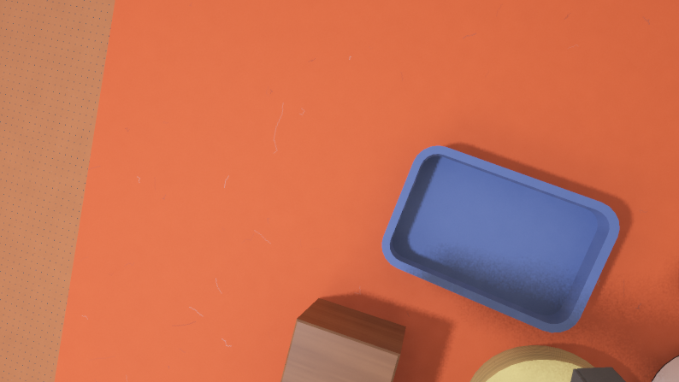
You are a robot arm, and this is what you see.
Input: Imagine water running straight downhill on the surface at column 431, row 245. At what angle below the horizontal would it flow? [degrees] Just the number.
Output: 0
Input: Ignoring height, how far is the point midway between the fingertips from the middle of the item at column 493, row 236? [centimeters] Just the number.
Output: 5.2
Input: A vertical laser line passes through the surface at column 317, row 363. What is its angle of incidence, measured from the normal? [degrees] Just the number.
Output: 0
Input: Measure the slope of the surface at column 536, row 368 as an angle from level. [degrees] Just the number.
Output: 0
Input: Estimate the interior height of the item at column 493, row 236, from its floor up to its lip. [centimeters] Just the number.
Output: 1.4
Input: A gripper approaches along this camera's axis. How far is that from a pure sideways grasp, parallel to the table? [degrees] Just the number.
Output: 79
